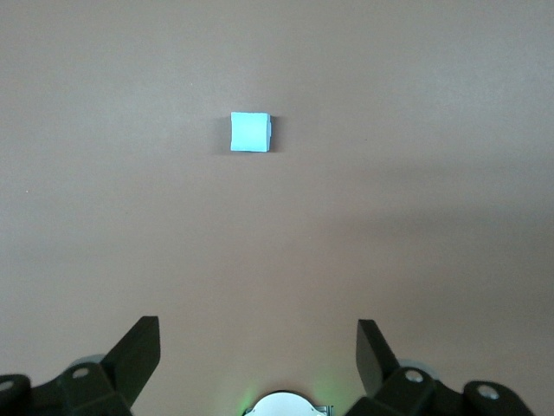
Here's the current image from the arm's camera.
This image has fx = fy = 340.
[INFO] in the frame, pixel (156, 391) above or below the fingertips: below
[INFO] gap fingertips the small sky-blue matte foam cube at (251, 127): 0.425 metres
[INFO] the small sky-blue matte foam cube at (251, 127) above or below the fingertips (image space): above
